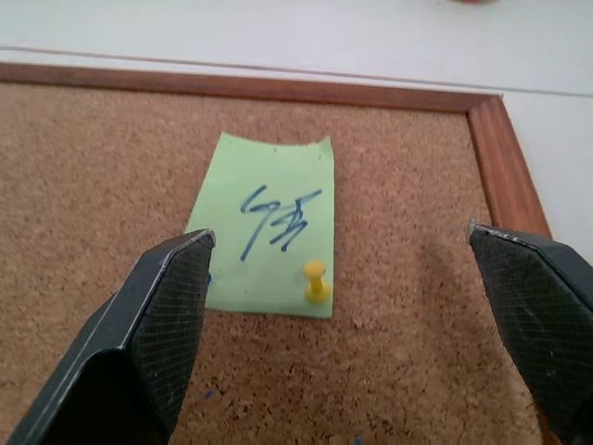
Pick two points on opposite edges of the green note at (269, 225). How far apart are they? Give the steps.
True span ~ 5.4 cm
Edges: (188, 224), (334, 226)
Span in the image = sqrt((334 - 188)**2 + (226 - 224)**2) = 146 px
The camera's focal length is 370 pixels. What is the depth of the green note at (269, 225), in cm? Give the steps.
Distance = focal length * true span / span in the image = 370 * 5.4 / 146 = 13.7 cm
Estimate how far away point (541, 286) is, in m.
0.071
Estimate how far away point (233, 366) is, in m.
0.102
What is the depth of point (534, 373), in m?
0.073
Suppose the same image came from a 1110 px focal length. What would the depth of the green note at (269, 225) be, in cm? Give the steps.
Distance = focal length * true span / span in the image = 1110 * 5.4 / 146 = 41.1 cm
